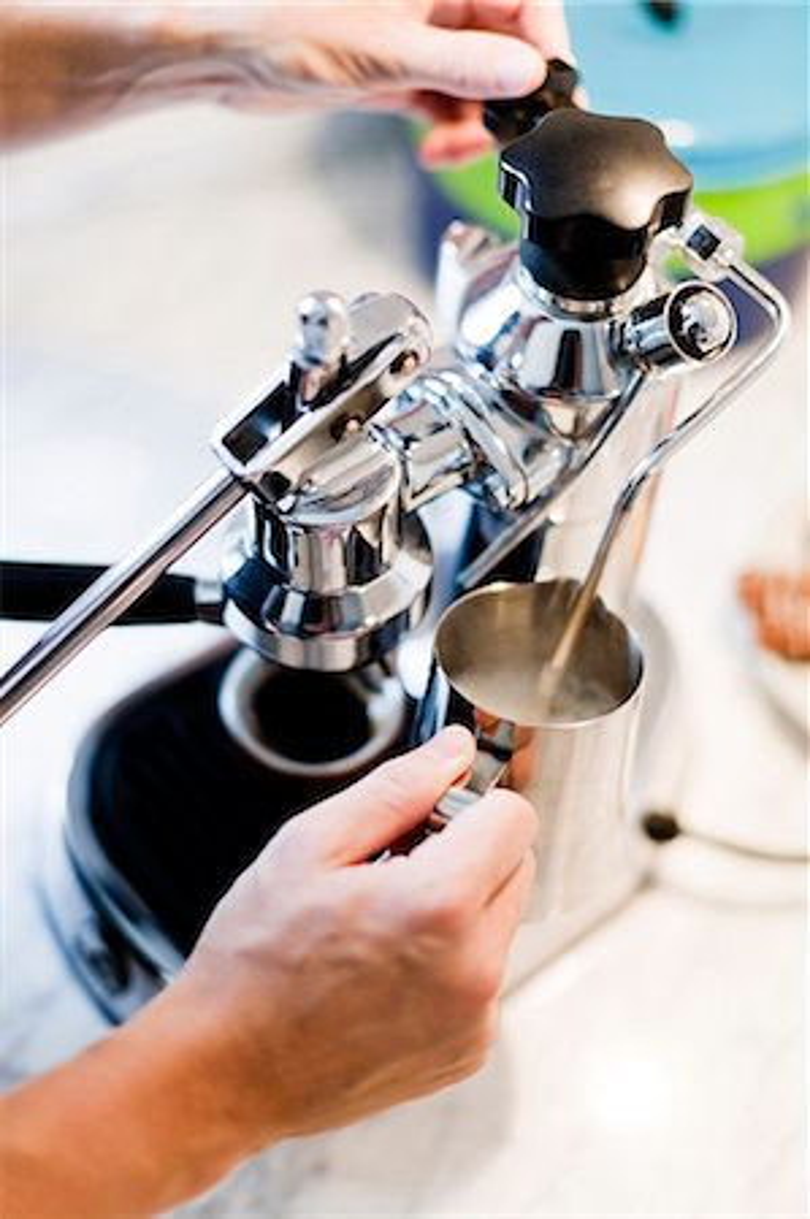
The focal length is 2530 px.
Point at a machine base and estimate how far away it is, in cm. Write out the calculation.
Position in the image: (228, 814)
Edge pixels: (50, 857), (678, 765)
Span in the image = √((678 - 50)² + (857 - 765)²) = 635 px
True span ≈ 22.9 cm
Depth = focal length · true span / span in the image = 2530 · 22.9 / 635 = 91.2 cm
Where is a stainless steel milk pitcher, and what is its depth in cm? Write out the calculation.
Position in the image: (545, 730)
Edge pixels: (499, 583), (600, 892)
Span in the image = √((600 - 499)² + (892 - 583)²) = 325 px
True span ≈ 10.8 cm
Depth = focal length · true span / span in the image = 2530 · 10.8 / 325 = 84.1 cm
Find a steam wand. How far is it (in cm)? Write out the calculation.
Position in the image: (670, 448)
Edge pixels: (540, 686), (762, 280)
Span in the image = √((762 - 540)² + (686 - 280)²) = 463 px
True span ≈ 15.1 cm
Depth = focal length · true span / span in the image = 2530 · 15.1 / 463 = 82.5 cm
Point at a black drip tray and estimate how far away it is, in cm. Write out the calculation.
Position in the image: (180, 800)
Edge pixels: (147, 908), (228, 654)
Span in the image = √((228 - 147)² + (908 - 654)²) = 267 px
True span ≈ 9.7 cm
Depth = focal length · true span / span in the image = 2530 · 9.7 / 267 = 91.9 cm
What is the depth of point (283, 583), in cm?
79.6
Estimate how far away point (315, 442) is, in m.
0.742
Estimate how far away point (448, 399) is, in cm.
81.4
